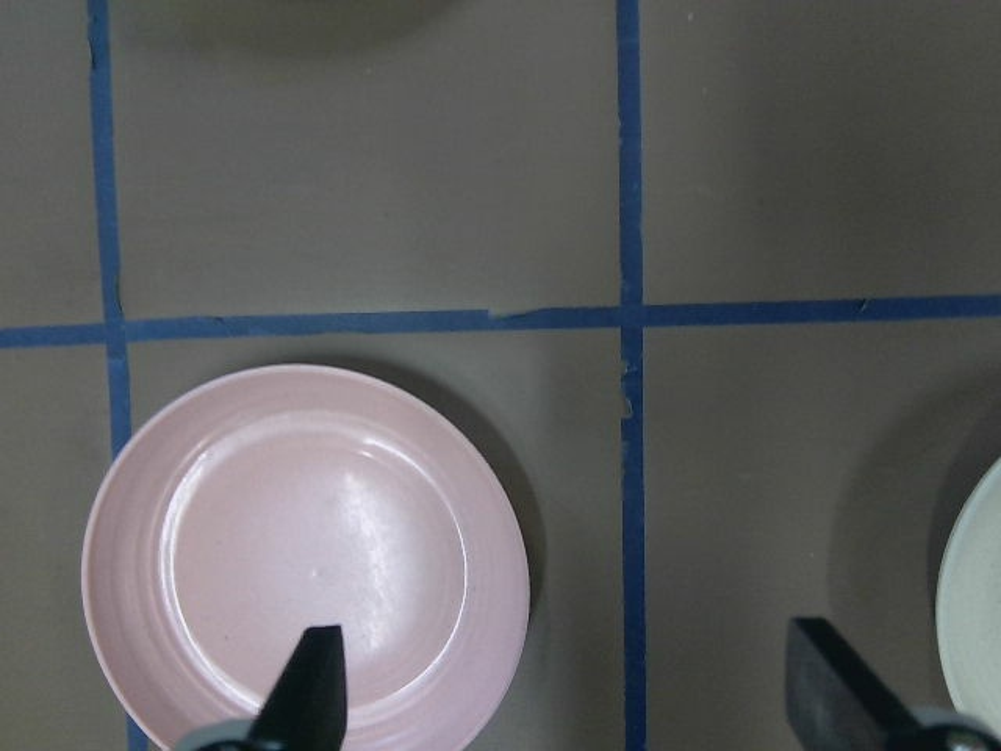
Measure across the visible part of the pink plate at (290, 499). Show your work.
Physical size ≈ 20.4 cm
Edges: (83, 558), (524, 558)
Size in the image = 524 − 83 = 441 px
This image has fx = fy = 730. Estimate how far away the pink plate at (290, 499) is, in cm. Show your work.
Distance from the camera = focal length × physical size ÷ size in the image = 730 × 20.4 ÷ 441 = 33.8 cm
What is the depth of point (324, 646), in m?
0.136
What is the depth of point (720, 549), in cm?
32.5
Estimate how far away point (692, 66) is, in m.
0.309
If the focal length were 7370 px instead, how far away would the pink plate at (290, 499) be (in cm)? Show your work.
Distance from the camera = focal length × physical size ÷ size in the image = 7370 × 20.4 ÷ 441 = 340.9 cm
